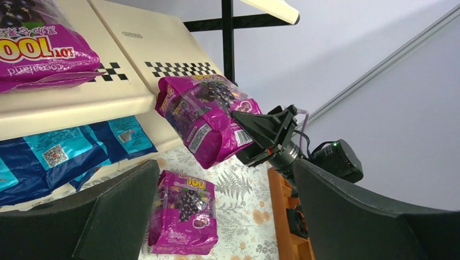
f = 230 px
Which way to the blue bag seen at (45,158) from the tool tip, left or right?
left
Am I, at my fingertips, closer than 10 cm to the magenta candy bag seen at (48,58)?
no
how much further does the gripper need to advance to be level with the blue bag seen at (45,158)
12.1 cm
